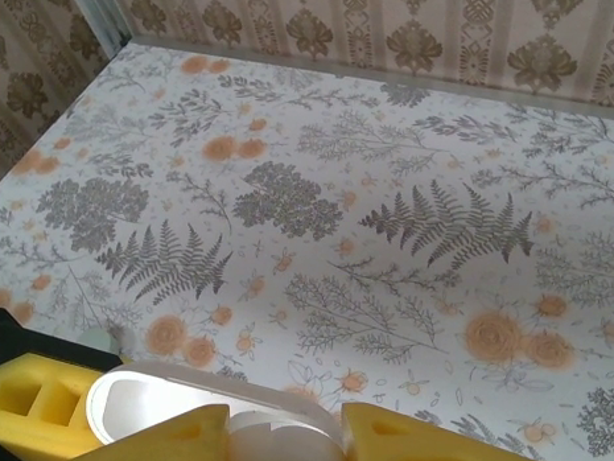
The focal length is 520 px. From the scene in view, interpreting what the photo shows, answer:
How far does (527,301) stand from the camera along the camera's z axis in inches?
17.33

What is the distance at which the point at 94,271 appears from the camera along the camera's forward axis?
1.788 ft

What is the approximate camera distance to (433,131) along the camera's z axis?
1.862 feet

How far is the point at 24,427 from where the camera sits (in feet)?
0.39

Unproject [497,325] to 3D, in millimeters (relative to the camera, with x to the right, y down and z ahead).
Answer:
(157, 79, 434)

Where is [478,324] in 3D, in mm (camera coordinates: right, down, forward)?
(143, 78, 436)

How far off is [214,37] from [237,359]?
512mm

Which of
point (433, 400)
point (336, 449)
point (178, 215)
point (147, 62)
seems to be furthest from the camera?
point (147, 62)

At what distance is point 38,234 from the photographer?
593mm

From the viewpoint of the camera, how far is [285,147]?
59.6cm

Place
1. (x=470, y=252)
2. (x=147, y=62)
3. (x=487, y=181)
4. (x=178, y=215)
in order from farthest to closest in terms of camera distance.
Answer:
(x=147, y=62), (x=178, y=215), (x=487, y=181), (x=470, y=252)

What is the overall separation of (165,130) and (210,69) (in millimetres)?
119

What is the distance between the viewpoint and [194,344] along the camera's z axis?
1.555 ft

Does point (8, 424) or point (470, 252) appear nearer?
point (8, 424)

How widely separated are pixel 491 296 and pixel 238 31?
0.51 m

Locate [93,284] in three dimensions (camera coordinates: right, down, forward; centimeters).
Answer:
(-22.7, 5.7, 53.5)

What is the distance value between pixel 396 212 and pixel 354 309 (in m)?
0.11

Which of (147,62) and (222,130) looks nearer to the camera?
(222,130)

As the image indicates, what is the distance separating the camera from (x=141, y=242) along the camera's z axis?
0.56m

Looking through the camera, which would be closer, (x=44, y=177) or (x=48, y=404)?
(x=48, y=404)

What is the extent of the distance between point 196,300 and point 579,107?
17.59 inches

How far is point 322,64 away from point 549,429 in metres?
0.50

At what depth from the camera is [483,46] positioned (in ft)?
1.90
